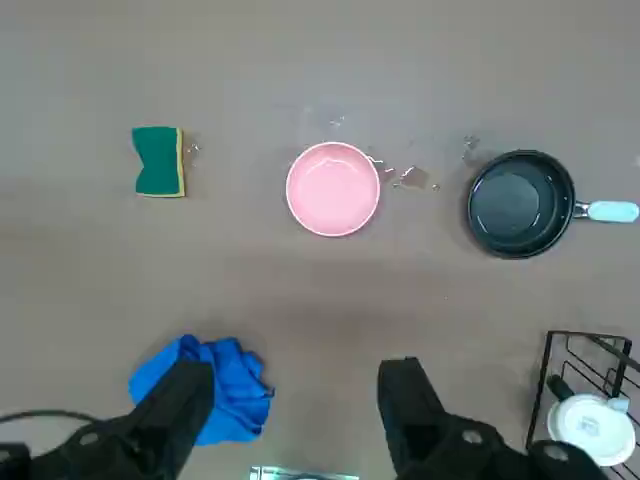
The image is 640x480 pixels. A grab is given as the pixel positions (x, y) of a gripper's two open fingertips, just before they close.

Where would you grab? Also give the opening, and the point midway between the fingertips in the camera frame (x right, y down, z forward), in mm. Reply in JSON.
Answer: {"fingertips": [[137, 161], [191, 163]], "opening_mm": 86, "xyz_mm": [-249, -128, 605]}

